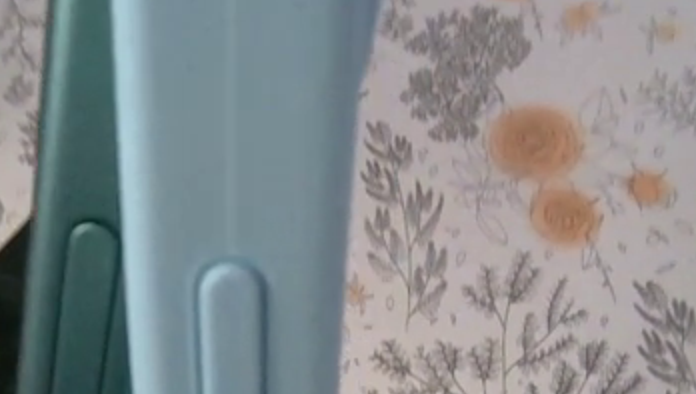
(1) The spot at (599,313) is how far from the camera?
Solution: 36.3 cm.
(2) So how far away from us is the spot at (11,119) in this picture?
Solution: 45.0 cm.
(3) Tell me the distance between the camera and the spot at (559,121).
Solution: 41.8 cm.
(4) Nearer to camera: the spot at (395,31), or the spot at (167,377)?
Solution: The spot at (167,377).
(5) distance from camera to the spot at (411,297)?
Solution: 37.4 cm.
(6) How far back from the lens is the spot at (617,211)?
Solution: 38.9 cm.
